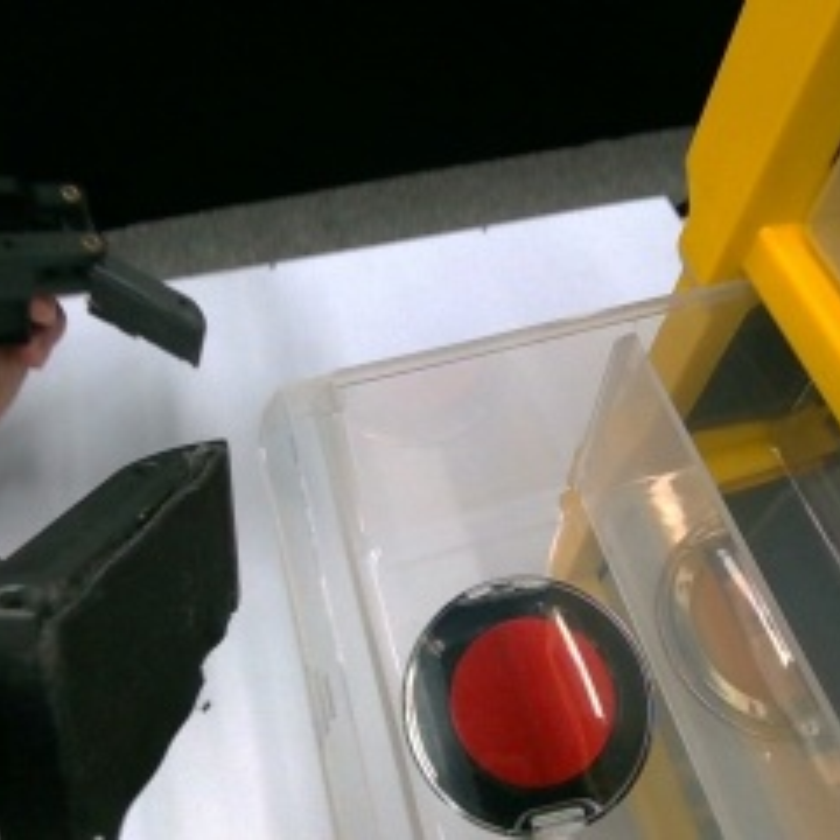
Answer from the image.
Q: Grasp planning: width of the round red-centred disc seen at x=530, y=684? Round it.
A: About 0.04 meters
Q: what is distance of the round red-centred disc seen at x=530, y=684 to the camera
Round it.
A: About 0.19 meters
